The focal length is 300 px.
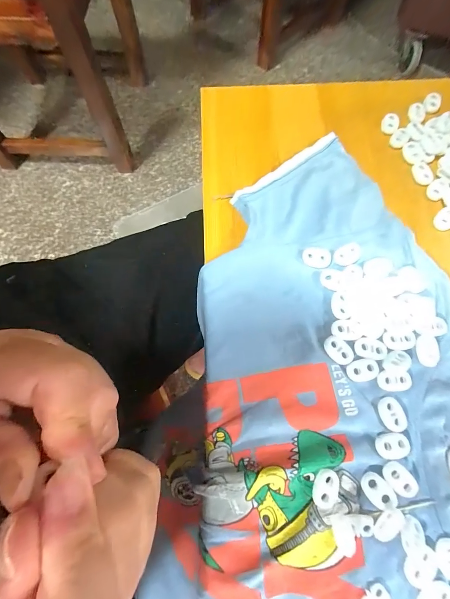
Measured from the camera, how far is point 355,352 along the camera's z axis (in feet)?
0.71

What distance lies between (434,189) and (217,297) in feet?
0.70

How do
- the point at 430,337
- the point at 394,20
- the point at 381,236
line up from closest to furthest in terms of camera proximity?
the point at 430,337, the point at 381,236, the point at 394,20

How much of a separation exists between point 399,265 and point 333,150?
119 millimetres

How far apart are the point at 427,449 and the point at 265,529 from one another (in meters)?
0.12

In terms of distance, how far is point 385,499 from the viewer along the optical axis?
0.18 meters

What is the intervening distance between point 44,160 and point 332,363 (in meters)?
1.10

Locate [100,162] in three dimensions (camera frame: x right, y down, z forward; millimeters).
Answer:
(-401, -441, 952)

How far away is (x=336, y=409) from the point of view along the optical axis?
204mm

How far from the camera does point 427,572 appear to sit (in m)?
0.18

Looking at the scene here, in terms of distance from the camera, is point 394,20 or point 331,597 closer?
point 331,597

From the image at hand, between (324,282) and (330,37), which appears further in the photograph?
(330,37)

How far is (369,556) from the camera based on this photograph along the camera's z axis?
181 millimetres

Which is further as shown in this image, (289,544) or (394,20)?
(394,20)

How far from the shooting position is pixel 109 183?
35.77 inches

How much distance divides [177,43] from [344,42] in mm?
651

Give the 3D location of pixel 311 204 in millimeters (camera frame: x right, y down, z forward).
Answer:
(74, -81, 253)

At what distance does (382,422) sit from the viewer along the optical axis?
20.2 cm

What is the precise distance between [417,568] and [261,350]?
6.08 inches

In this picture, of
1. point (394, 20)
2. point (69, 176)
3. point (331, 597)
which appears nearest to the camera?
point (331, 597)

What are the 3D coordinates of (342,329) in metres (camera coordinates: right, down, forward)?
(0.087, 0.023, 0.219)

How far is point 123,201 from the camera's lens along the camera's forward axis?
0.91 metres

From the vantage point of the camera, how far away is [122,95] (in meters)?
1.04
